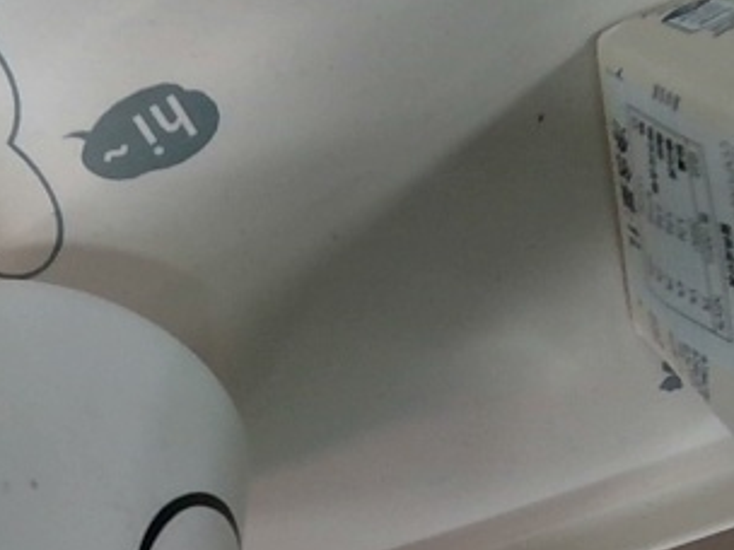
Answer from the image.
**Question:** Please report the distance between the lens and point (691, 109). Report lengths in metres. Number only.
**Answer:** 0.156

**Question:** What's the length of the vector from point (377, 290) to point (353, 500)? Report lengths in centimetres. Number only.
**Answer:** 5.7

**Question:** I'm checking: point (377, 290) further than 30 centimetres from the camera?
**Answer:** nope

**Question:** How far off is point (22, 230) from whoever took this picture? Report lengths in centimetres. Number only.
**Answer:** 18.5

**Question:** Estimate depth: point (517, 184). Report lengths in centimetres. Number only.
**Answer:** 19.9

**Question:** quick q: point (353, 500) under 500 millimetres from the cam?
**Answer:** yep

